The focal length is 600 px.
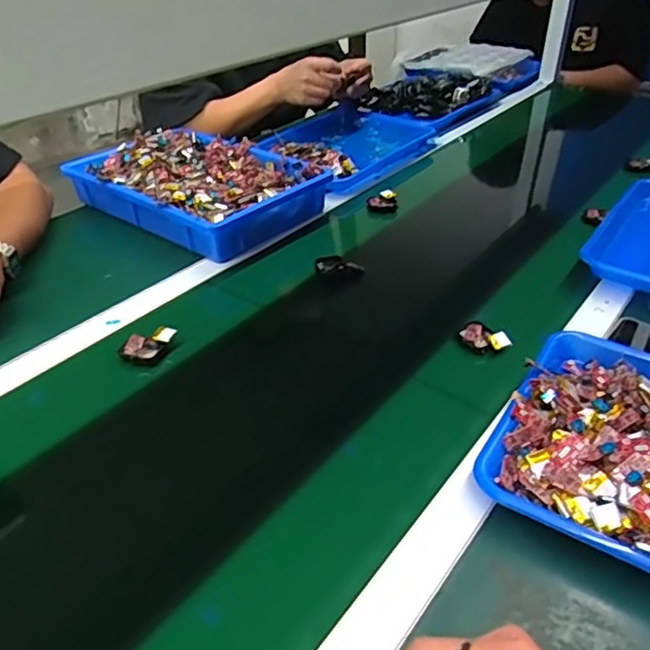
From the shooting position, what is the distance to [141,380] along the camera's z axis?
0.63 meters

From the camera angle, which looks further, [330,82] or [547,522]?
[330,82]

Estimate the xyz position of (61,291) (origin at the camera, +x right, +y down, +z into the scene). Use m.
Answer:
(-0.332, -0.042, 0.754)

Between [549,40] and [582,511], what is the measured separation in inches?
53.87

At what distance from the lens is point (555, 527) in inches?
17.06

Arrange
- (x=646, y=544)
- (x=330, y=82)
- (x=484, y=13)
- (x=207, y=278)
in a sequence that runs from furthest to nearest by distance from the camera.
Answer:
(x=484, y=13) → (x=330, y=82) → (x=207, y=278) → (x=646, y=544)

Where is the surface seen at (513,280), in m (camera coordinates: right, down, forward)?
(0.261, -0.061, 0.829)

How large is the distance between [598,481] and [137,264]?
0.61 meters

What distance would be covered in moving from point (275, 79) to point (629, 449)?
2.967ft

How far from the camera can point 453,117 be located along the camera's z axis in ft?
4.05

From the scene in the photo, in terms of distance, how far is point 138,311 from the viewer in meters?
0.70

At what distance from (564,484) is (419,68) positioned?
131.0 cm

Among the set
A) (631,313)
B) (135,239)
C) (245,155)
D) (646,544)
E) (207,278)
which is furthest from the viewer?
(245,155)

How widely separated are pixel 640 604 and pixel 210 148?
2.820 feet

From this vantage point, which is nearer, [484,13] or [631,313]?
[631,313]

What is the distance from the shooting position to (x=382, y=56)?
235.6 centimetres

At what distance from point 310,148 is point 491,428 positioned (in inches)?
25.73

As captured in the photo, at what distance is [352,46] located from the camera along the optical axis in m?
2.10

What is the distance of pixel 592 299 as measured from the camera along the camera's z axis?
2.396ft

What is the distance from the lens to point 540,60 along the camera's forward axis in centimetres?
150.6

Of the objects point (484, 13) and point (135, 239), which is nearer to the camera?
point (135, 239)

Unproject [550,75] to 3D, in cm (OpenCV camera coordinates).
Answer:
(55.6, -61.4, 147.4)

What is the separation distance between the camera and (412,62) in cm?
153.7
